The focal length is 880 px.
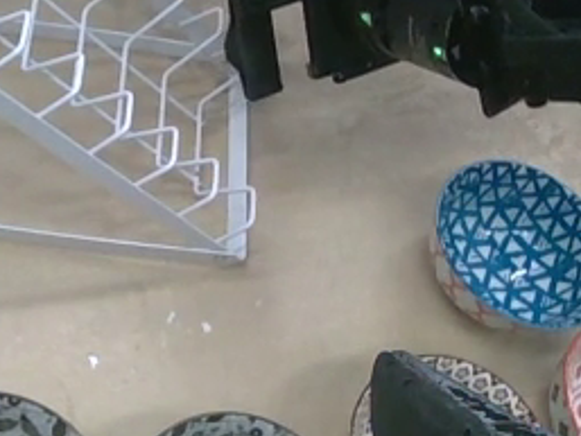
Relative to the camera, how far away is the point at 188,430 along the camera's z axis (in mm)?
430

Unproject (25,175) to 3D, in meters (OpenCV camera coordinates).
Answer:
(-0.164, -0.027, 0.530)

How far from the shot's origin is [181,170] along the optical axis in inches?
22.38

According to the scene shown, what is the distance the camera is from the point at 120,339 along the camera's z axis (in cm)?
49.7

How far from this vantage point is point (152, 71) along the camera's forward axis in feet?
1.980

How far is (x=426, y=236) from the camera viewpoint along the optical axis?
0.606 meters

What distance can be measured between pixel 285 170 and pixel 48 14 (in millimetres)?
198

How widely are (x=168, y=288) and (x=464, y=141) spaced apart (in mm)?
259

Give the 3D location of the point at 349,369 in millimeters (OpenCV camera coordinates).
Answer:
(34, 91, 537)

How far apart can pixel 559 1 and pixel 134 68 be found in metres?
0.308

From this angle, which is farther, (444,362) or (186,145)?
(186,145)

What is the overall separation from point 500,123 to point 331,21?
237mm

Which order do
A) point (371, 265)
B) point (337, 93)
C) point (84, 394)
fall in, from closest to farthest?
1. point (84, 394)
2. point (371, 265)
3. point (337, 93)

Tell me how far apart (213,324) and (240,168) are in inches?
4.51

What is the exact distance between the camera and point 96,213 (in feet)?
1.749

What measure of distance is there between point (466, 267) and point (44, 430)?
0.300m

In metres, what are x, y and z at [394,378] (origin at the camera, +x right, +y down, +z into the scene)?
(0.015, 0.024, 0.137)

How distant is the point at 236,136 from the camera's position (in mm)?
594

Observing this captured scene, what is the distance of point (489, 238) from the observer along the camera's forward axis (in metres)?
0.604

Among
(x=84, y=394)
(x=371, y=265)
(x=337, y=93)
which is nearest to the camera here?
(x=84, y=394)

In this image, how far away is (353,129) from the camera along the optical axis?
24.92 inches

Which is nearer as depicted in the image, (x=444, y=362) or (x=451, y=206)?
(x=444, y=362)
